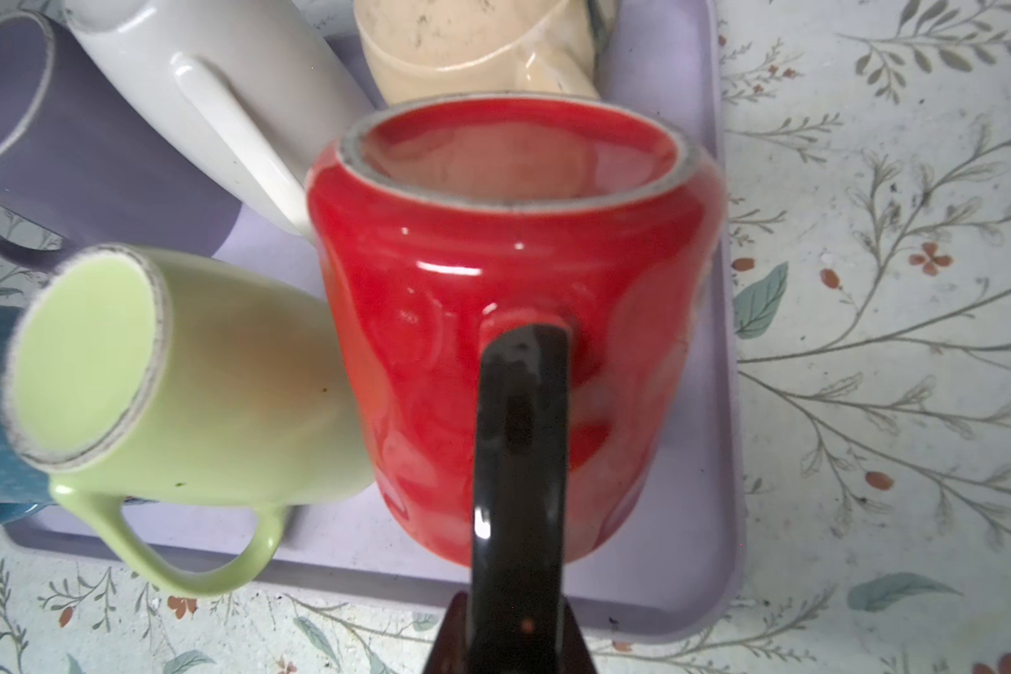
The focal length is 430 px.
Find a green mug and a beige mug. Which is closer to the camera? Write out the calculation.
Green mug: pixel (179, 391), depth ≈ 10.9 cm
Beige mug: pixel (451, 46), depth ≈ 13.7 cm
Depths: 10.9 < 13.7
Answer: green mug
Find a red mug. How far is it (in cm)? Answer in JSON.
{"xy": [502, 211], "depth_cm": 6.5}
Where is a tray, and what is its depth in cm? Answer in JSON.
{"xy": [655, 583], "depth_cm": 15.8}
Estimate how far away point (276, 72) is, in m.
0.165
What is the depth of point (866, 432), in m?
0.153
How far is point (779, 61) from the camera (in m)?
0.187
